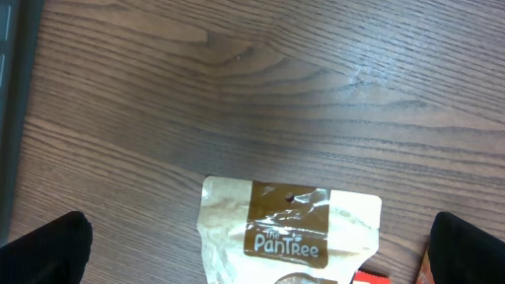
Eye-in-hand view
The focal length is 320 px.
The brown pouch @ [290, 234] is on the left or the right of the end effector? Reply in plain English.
Horizontally, the brown pouch @ [290, 234] is offset from the gripper to the right.
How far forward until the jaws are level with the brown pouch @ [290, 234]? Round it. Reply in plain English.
The forward distance from the fingertips along the tool axis to the brown pouch @ [290, 234] is 5 inches.
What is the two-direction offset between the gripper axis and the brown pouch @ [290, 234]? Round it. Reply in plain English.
To line the gripper up with the brown pouch @ [290, 234] in its own frame, it should move 1 inch right and 5 inches down.
